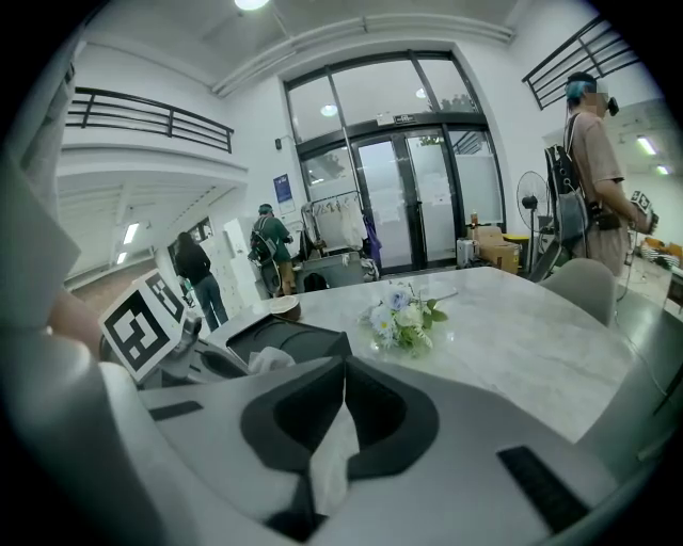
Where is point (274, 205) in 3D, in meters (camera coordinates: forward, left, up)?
(2.592, 1.244, 1.281)

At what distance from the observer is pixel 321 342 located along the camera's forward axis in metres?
0.27

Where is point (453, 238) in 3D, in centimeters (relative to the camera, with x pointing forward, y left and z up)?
(250.2, -191.9, 69.0)

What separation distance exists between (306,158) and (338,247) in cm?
180.8

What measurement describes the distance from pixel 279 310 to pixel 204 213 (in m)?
4.37

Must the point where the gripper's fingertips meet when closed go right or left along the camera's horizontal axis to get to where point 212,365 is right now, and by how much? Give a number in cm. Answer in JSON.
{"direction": "left", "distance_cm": 16.6}

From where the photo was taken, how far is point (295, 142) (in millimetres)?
2401

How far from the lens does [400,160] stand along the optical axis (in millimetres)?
2296

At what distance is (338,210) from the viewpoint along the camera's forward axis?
2.58m

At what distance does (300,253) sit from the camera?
261.6 cm

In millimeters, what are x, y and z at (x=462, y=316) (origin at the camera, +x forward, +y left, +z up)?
(341, -292, -97)

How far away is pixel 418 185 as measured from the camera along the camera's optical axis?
7.758 feet

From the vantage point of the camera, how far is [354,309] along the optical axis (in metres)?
0.50

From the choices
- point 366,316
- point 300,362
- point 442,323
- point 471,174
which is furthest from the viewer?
point 471,174

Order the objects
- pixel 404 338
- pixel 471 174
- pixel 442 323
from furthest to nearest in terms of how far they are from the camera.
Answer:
pixel 471 174, pixel 442 323, pixel 404 338

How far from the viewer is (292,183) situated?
242.7cm

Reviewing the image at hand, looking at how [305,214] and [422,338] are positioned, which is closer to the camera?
[422,338]

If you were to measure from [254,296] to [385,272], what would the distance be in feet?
8.21

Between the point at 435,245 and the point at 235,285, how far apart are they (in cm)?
384.8

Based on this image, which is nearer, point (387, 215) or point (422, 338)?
point (422, 338)

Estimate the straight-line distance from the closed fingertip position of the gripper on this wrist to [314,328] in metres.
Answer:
0.22

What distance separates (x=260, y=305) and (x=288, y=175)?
8.430ft

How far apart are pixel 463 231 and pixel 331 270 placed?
236.8 centimetres

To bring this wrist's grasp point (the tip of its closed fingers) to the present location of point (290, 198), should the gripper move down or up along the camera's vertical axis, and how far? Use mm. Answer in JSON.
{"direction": "up", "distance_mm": 1391}

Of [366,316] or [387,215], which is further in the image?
[387,215]

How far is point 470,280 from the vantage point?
49.6 centimetres

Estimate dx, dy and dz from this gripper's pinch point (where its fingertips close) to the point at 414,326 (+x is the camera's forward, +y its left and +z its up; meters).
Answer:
(0.162, -0.132, -0.036)
